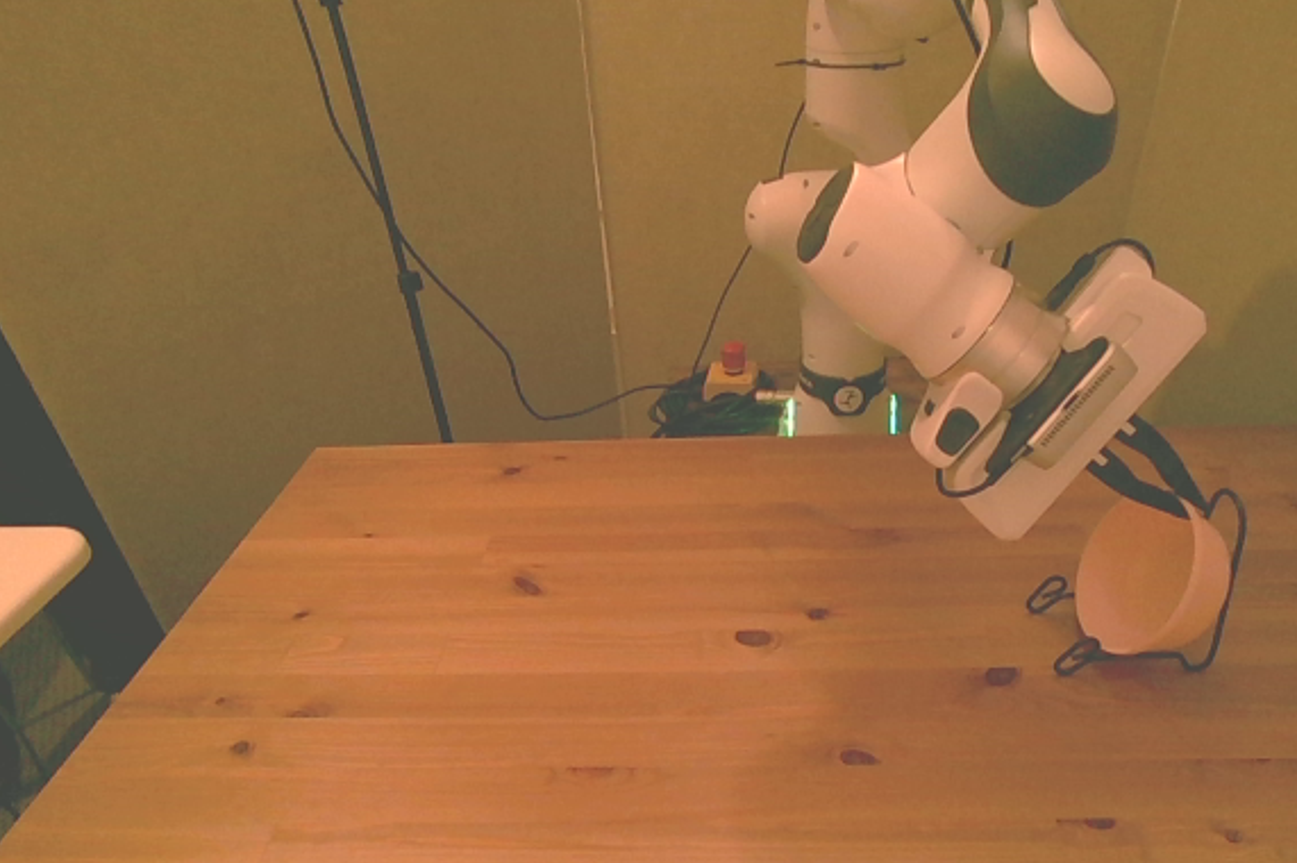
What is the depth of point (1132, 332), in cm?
59.0
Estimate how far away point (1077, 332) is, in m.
0.592
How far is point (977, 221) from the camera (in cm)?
59.1
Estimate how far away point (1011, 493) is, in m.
0.626
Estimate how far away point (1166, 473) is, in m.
0.624
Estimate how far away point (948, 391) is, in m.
0.605
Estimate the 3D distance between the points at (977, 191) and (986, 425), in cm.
14.9
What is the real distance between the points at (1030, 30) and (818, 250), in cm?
18.0
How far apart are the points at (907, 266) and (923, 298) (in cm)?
2.2
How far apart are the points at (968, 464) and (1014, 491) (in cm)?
4.2
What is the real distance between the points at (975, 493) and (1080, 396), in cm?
9.4
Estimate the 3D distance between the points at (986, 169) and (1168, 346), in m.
0.169
